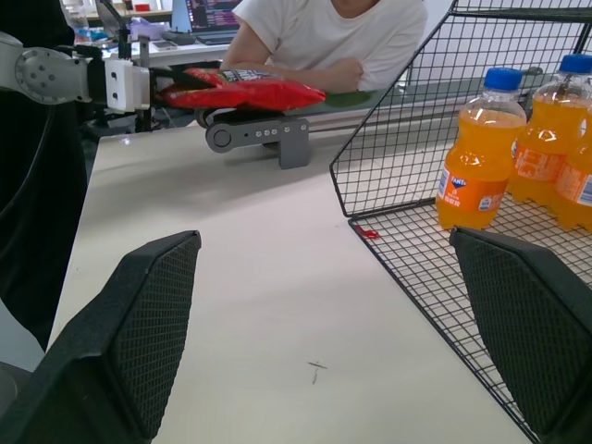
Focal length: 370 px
what is distance of the spot at pixel (457, 382) to the camera

The camera is 23.9 cm from the spot at pixel (457, 382).

Locate the bag with one point.

(244, 91)

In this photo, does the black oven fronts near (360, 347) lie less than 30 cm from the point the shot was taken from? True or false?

I don't see any black oven fronts in this image.

quick q: the spot at pixel (250, 188) under 20 cm from the cam? True or false?

False

